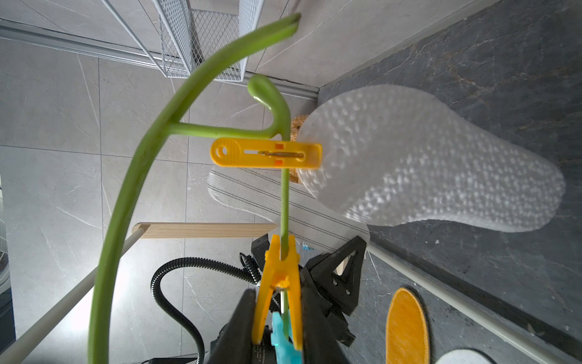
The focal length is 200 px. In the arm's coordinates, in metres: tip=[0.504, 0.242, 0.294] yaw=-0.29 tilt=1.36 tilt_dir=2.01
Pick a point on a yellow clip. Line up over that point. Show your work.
Yellow clip: at (277, 283)
Spot straight below the gripper: (288, 298)
Gap right in the image ≈ -0.003 m
Gap up in the image ≈ 0.005 m
Image right, in the arm's axes = (cos(yaw), sin(yaw)) = (cos(-0.29), sin(-0.29)) = (0.958, -0.286)
Image up, in the arm's axes = (-sin(yaw), cos(yaw)) = (0.286, 0.958)
Move = gap right · image right + gap up · image up = -0.003 · (0.958, -0.286) + 0.005 · (0.286, 0.958) = (-0.001, 0.006) m
New position = tip + move = (0.504, 0.242) + (-0.001, 0.006) = (0.503, 0.248) m
Length of the move = √((-0.001)² + 0.006²) = 0.006 m
Lined up already (within 0.02 m)? 0.006 < 0.02, so yes
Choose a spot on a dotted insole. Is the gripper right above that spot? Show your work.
Dotted insole: at (425, 164)
Spot straight below the gripper: (288, 298)
Gap right in the image ≈ 0.019 m
Gap up in the image ≈ 0.069 m
Image right, in the arm's axes = (cos(yaw), sin(yaw)) = (cos(-0.29), sin(-0.29)) = (0.958, -0.286)
Image up, in the arm's axes = (-sin(yaw), cos(yaw)) = (0.286, 0.958)
Move = gap right · image right + gap up · image up = 0.019 · (0.958, -0.286) + 0.069 · (0.286, 0.958) = (0.038, 0.061) m
New position = tip + move = (0.504, 0.242) + (0.038, 0.061) = (0.542, 0.303) m
Length of the move = √(0.038² + 0.061²) = 0.072 m
Lined up (within 0.02 m)? 0.072 ≥ 0.02, so no
